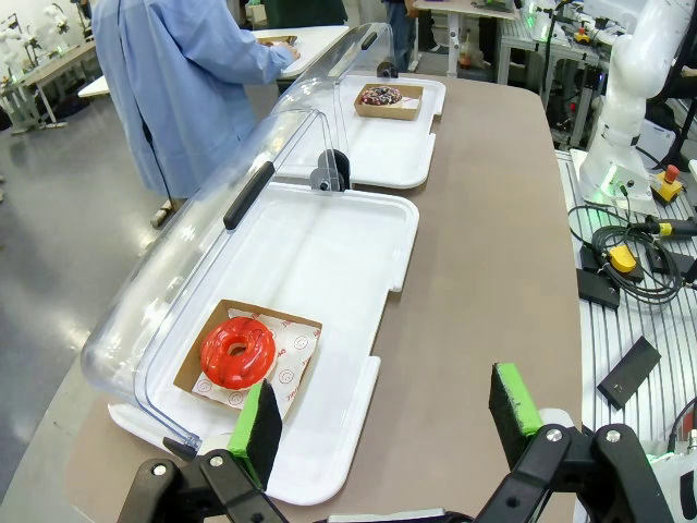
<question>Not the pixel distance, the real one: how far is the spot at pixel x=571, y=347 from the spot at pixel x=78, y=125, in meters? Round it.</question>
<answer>4.36m</answer>
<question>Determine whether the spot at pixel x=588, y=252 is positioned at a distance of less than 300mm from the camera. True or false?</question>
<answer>false</answer>
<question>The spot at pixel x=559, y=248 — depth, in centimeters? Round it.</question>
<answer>55cm</answer>
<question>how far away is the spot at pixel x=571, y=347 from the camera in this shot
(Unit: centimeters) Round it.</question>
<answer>44cm</answer>
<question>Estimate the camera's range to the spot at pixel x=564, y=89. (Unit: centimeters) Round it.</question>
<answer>222cm</answer>
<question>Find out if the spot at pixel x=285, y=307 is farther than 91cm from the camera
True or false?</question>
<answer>false</answer>
